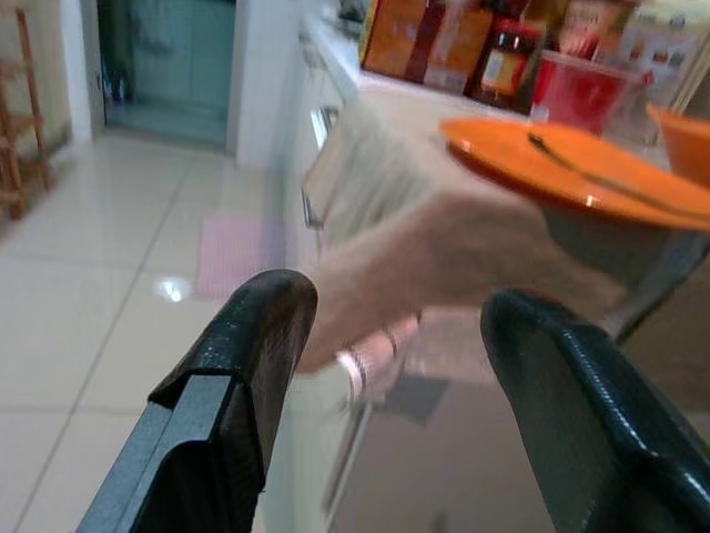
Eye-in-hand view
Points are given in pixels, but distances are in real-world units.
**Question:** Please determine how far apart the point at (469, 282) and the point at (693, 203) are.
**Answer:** 200 millimetres

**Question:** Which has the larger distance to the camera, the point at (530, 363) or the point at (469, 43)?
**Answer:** the point at (469, 43)

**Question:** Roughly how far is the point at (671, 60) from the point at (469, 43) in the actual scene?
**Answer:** 285 millimetres

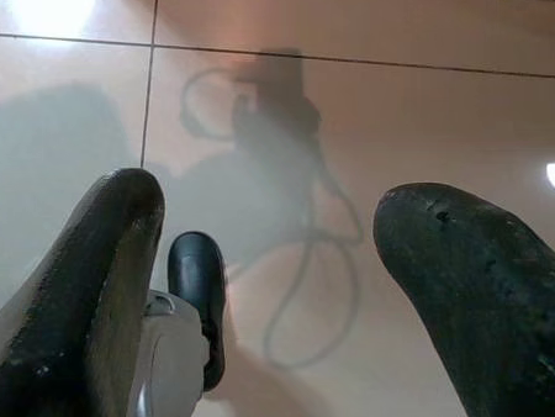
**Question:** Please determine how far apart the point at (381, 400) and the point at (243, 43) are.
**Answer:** 492 millimetres

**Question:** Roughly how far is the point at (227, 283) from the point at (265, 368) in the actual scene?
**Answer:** 119 millimetres

